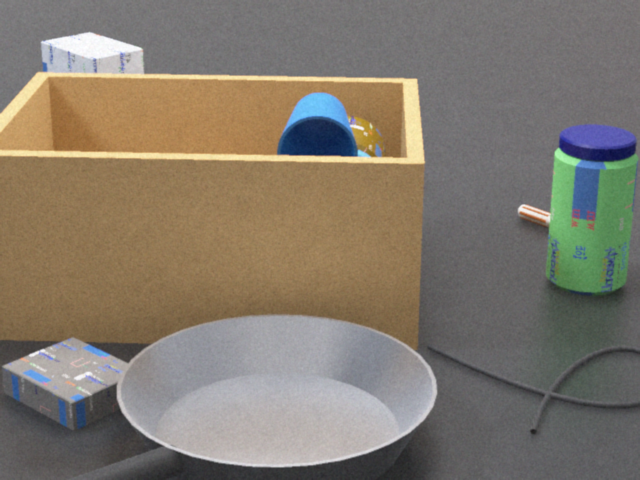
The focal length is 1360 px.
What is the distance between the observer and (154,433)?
1032 millimetres

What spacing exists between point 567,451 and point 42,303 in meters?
0.464

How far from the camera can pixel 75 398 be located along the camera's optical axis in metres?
1.040

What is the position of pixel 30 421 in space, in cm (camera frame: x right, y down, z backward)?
(-22.5, 14.1, -105.9)

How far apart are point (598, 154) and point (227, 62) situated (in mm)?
949

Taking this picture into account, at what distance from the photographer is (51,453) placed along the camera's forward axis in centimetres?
101.5

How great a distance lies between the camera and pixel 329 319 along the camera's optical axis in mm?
1128

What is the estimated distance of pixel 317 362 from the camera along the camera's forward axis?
112.4 cm

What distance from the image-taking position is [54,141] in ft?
4.526

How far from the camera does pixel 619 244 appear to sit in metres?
1.266

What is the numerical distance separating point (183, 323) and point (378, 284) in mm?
172

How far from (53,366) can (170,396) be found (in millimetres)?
98

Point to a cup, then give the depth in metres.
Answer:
(318,130), 1.266 metres

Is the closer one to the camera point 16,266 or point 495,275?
point 16,266

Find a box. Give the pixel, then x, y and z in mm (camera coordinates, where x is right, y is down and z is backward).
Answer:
[66,382], at (-198, 111, -1064)

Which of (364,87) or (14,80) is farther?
(14,80)

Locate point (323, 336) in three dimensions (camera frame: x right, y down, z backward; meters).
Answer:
(0.003, 0.080, -1.126)

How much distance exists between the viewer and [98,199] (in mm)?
1137

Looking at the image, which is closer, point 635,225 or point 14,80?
point 635,225
